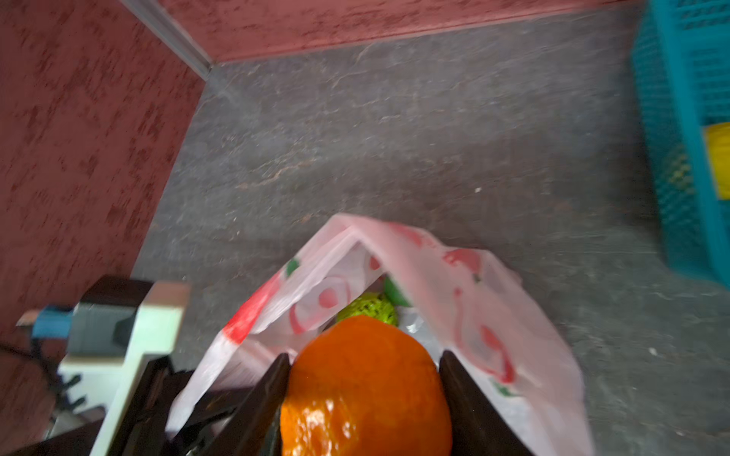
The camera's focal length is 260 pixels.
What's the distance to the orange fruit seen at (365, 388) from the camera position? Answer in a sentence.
Looking through the camera, the orange fruit seen at (365, 388) is about 7.0 cm away.
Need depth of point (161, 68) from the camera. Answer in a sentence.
The z-distance from the camera to point (161, 68) is 61.3 cm.
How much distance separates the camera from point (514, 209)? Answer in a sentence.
From the viewpoint of this photo, point (514, 209) is 33.6 cm away.
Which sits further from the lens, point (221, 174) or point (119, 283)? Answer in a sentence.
Of the pair point (119, 283) and point (221, 174), the one farther out is point (221, 174).
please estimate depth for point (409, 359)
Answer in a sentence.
From where the picture was taken, point (409, 359) is about 7.8 cm away.
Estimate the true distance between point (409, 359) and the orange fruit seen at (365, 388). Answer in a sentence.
Going straight from point (409, 359) to the orange fruit seen at (365, 388) covers 1.6 cm.
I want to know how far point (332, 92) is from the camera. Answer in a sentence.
The camera depth at point (332, 92) is 50.1 cm.
